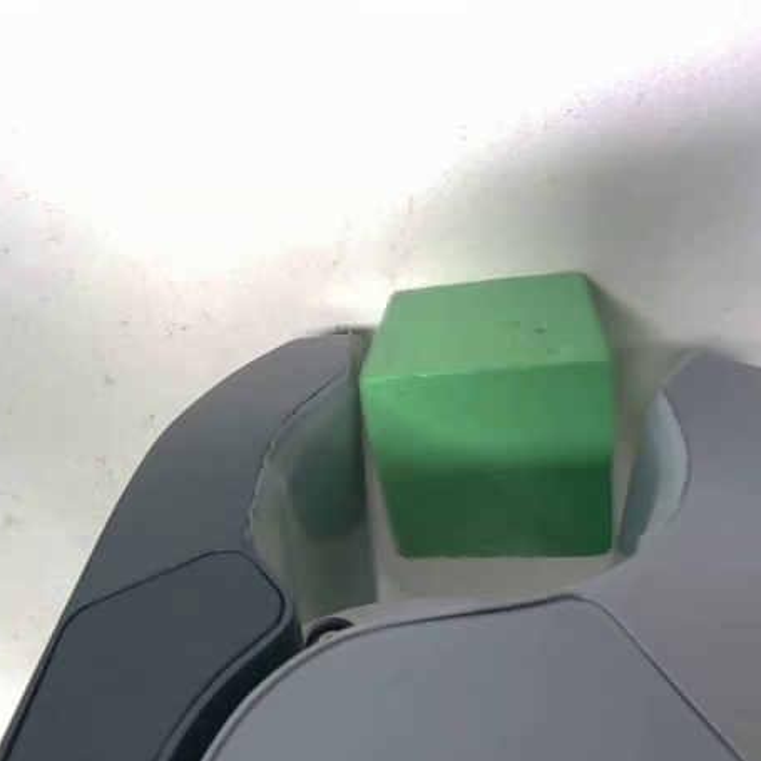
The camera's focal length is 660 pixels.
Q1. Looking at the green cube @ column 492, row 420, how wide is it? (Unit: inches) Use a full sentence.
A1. A grasp on the green cube @ column 492, row 420 requires a jaw opening of about 1.5 inches.

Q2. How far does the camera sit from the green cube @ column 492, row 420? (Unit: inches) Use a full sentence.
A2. The distance between the lens and the green cube @ column 492, row 420 is 4.1 inches.

